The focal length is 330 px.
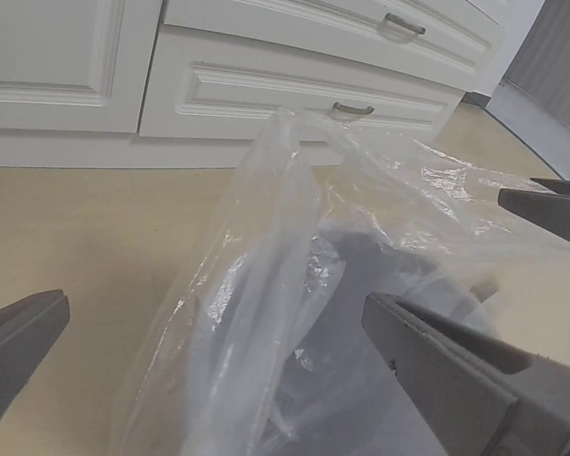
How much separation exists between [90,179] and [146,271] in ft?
0.591

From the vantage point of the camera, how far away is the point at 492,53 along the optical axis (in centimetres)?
68.5

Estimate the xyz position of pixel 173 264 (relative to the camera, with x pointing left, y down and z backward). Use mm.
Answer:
(148, 54, -433)

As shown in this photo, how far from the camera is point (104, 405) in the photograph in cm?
29.5

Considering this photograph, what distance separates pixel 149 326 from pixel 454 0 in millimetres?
722

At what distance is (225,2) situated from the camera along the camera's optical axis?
0.322m

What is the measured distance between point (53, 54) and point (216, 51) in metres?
0.214

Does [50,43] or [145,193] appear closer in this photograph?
[50,43]

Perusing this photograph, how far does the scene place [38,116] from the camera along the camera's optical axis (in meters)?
0.331

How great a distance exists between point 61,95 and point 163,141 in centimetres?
18.0

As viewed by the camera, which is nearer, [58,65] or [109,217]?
[58,65]

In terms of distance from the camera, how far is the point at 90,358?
31.4 centimetres

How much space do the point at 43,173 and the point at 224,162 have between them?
315 mm

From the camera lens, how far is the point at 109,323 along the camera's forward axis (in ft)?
1.140

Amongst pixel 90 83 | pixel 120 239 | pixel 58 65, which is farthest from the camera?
pixel 120 239

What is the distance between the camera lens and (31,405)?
25.6 cm

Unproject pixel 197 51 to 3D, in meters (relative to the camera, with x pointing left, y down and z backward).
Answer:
(0.109, -0.227, -0.368)

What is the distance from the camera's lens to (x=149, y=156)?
0.491 meters

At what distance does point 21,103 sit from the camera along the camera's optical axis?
30.4 cm

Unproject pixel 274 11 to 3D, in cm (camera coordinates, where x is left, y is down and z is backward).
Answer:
(0.3, -27.5, -36.1)

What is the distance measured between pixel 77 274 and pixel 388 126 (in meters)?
0.676

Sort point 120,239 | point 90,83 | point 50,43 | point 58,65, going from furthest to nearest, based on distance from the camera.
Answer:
point 120,239 → point 90,83 → point 58,65 → point 50,43
